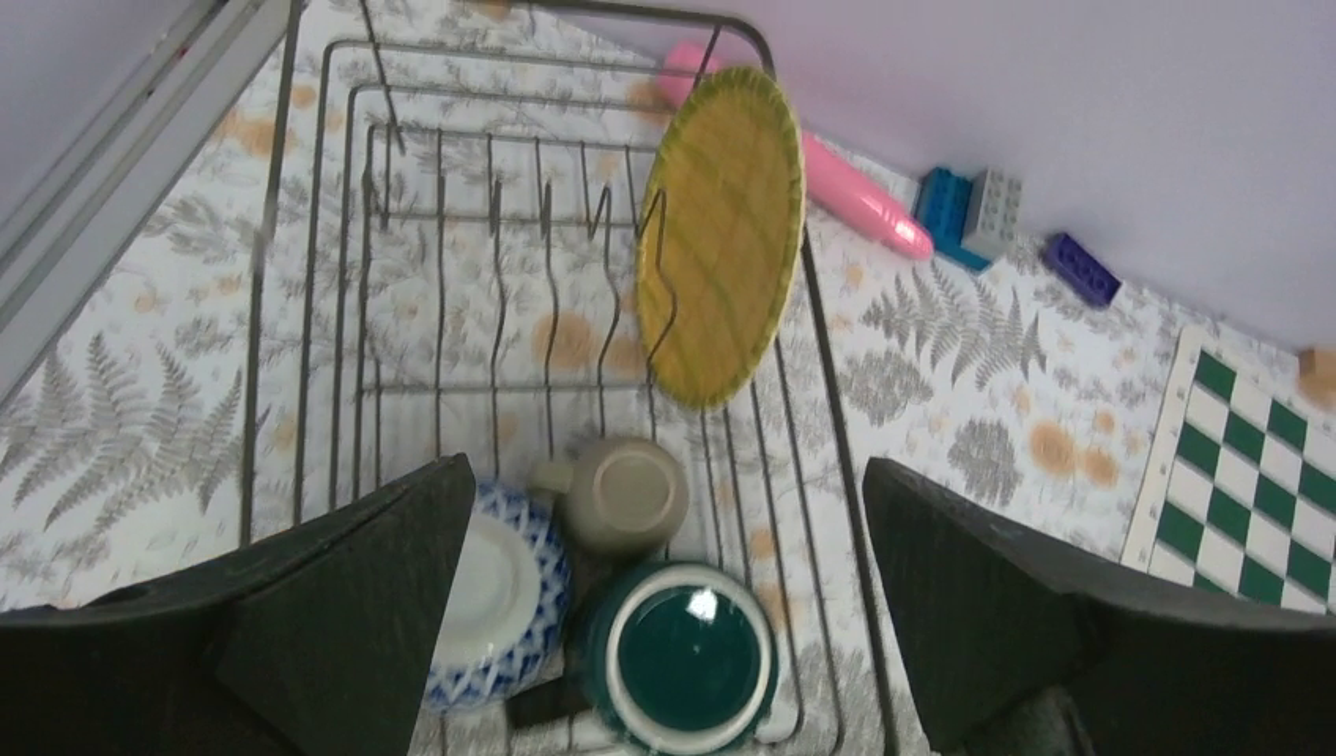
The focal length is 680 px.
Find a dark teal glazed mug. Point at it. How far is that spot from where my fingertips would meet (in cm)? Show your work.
Where the fingertips would meet: at (661, 470), depth ≈ 14.9 cm
Dark teal glazed mug: at (679, 660), depth ≈ 27.6 cm
Ahead = object depth − fingertip depth = 27.6 − 14.9 = 12.7 cm
Right of the fingertips ≈ 0.6 cm
Down from the fingertips ≈ 9.4 cm
Distance = √(ahead² + right² + down²) = √(12.7² + 0.6² + 9.4²) = 15.8 cm
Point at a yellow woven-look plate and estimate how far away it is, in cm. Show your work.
Pixel: (720, 255)
Opposite edges: (703, 406), (737, 68)
Apparent size = √((737 − 703)² + (406 − 68)²) = 340 px
True size ≈ 16.8 cm
Depth = focal length × true size ÷ apparent size = 680 × 16.8 ÷ 340 = 33.6 cm
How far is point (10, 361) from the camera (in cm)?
34.6
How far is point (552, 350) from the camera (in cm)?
41.8
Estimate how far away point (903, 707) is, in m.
0.401
